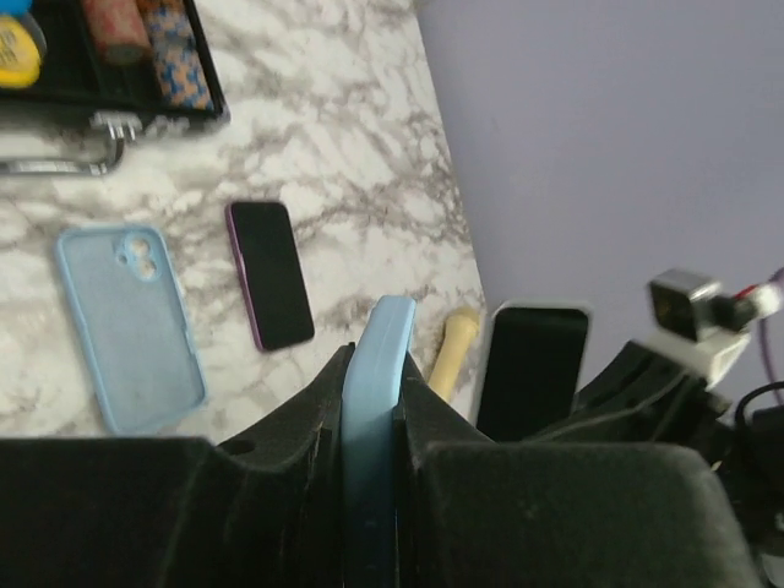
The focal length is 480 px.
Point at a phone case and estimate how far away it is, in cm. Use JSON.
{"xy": [115, 268], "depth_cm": 35.1}
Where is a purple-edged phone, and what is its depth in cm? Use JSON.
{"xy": [260, 226], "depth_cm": 45.8}
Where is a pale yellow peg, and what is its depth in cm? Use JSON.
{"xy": [461, 330], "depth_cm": 67.9}
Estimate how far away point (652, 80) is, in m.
0.684
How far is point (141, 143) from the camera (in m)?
0.389
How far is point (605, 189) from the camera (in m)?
0.738
